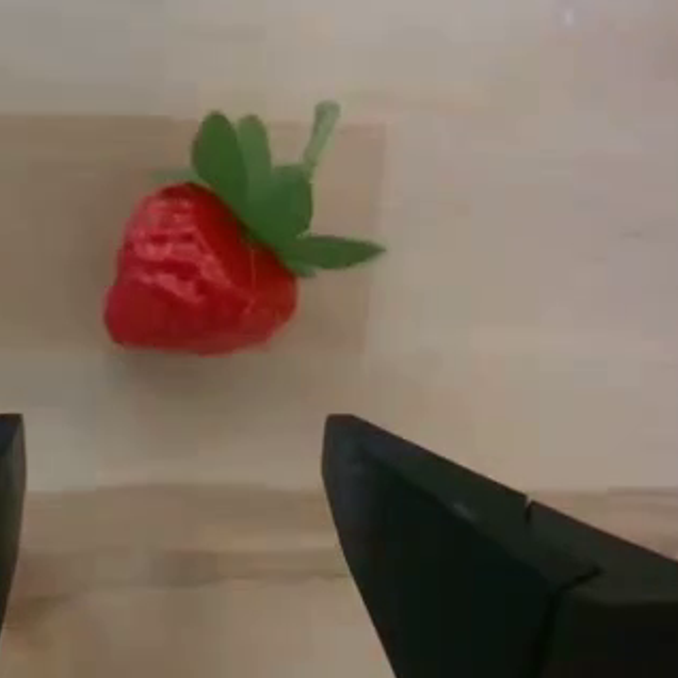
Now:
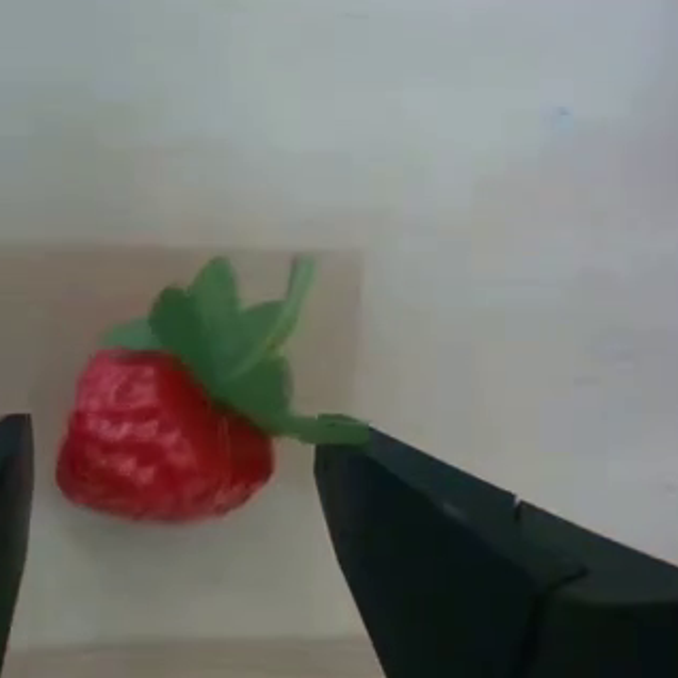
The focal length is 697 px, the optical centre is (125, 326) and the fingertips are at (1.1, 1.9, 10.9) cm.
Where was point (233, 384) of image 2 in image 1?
[256, 205]
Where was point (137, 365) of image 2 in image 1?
[176, 196]
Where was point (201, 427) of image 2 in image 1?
[233, 250]
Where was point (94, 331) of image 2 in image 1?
[141, 184]
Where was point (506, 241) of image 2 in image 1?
[519, 125]
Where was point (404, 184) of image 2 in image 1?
[425, 67]
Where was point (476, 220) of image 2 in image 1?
[491, 103]
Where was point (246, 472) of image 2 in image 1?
[273, 298]
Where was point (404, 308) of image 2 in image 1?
[424, 181]
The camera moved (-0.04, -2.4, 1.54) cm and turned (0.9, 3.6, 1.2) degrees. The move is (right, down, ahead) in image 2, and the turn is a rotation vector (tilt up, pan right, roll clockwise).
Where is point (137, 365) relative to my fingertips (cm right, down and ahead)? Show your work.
In image 1: (176, 196)
Lens distortion: small
Corrected for the turn = (176, 196) rotated by (-0.9, -3.6, -1.2) degrees = (129, 207)
Disparity in y = 207 - 365 = -158 px
Pixels from centre = 207 - 326 = -119 px
Depth = (focal length * move down - pixels from centre * move ahead) / disparity = (697 * (-2.4) - (-119) * 1.54) / (-158) = (-1672.8 - (-183.26)) / (-158) = -1489.54 / (-158) = 9.4 cm
Right of the camera = (x - centre x) * depth / focal length = (137 - 125) * 9.4 / 697 = 0.2 cm
Down from the camera = (y - centre y) * depth / focal length = (365 - 326) * 9.4 / 697 = 0.5 cm
Offset = (right, down, depth) - fingertips = (0.2, 0.5, 9.4) - (1.1, 1.9, 10.9) = (-0.9, -1.4, -1.5) cm
Between the fingers? maybe
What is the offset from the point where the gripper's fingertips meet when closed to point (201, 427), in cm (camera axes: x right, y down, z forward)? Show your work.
In image 1: (233, 250)
Lens distortion: small
Corrected for the turn = (233, 250) rotated by (-0.9, -3.6, -1.2) degrees = (187, 260)
Disparity in y = 260 - 427 = -167 px
Pixels from centre = 260 - 326 = -66 px
Depth = (focal length * move down - pixels from centre * move ahead) / disparity = (697 * (-2.4) - (-66) * 1.54) / (-167) = (-1672.8 - (-101.64)) / (-167) = -1571.16 / (-167) = 9.4 cm
Right of the camera = (x - centre x) * depth / focal length = (201 - 125) * 9.4 / 697 = 1.0 cm
Down from the camera = (y - centre y) * depth / focal length = (427 - 326) * 9.4 / 697 = 1.4 cm
Offset = (right, down, depth) - fingertips = (1.0, 1.4, 9.4) - (1.1, 1.9, 10.9) = (-0.1, -0.5, -1.5) cm
Between the fingers? yes
